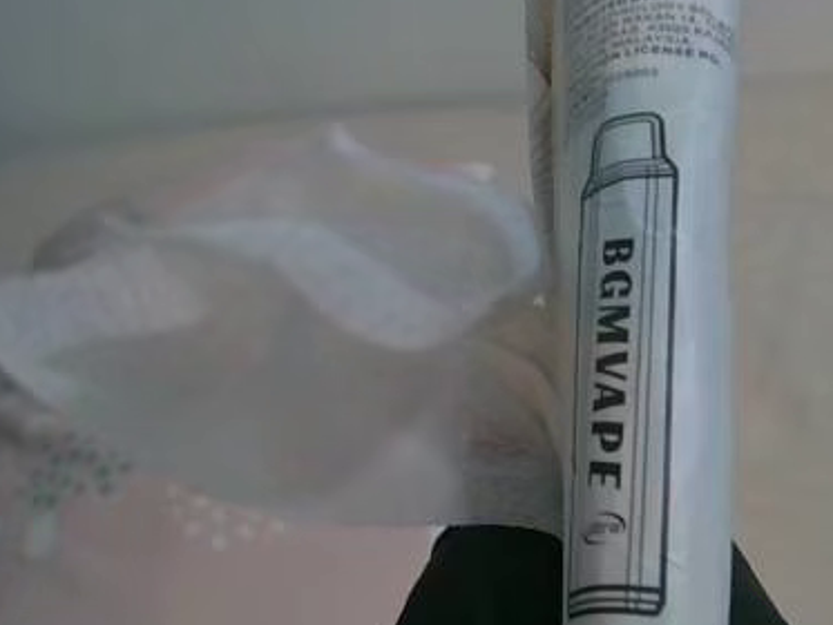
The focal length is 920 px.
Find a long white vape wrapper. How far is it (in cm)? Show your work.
Pixel: (642, 248)
Endpoints: (568, 335), (727, 338)
Size in the image = sqrt((727 - 568)^2 + (338 - 335)^2) = 159 px
Actual size ≈ 1.2 cm
Depth = focal length * actual size / size in the image = 920 * 1.2 / 159 = 6.9 cm
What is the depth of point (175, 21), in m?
0.893
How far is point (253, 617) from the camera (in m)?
0.365
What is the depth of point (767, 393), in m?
0.682
